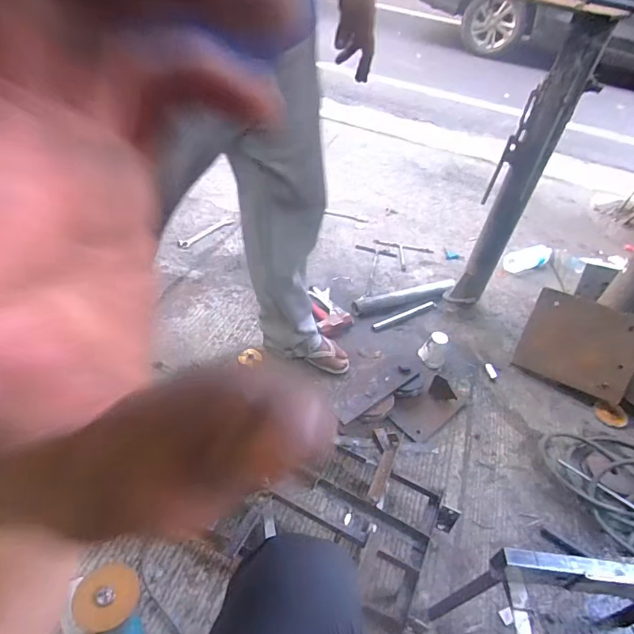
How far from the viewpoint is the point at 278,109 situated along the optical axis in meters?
0.85

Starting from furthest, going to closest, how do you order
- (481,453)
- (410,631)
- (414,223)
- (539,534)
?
(414,223) → (481,453) → (539,534) → (410,631)

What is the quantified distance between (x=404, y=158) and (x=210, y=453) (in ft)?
7.18

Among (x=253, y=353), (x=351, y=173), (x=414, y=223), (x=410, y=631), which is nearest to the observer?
(x=410, y=631)

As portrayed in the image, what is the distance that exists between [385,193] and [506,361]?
1.11 m

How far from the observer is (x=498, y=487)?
3.563 ft

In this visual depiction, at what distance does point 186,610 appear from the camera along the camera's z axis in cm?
79.3

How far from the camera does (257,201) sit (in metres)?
1.00

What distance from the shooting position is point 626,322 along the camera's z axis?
1290 mm

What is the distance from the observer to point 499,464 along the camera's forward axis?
3.738ft

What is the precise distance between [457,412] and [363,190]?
1272 millimetres

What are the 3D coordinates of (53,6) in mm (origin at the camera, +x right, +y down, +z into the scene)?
(-44, -52, 77)

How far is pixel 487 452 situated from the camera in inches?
45.70

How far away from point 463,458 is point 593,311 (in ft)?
2.00

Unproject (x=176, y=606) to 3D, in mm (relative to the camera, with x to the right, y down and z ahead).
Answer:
(-256, 526, 794)

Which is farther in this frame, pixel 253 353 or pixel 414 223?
pixel 414 223

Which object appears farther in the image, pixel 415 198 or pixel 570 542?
pixel 415 198

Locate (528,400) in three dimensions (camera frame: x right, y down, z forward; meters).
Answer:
(0.621, 0.246, 1.320)

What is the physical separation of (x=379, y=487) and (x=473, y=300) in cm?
82.8

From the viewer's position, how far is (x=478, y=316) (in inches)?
61.64

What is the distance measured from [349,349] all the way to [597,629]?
858 mm

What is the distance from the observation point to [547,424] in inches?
50.21

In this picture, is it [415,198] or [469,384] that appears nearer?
[469,384]
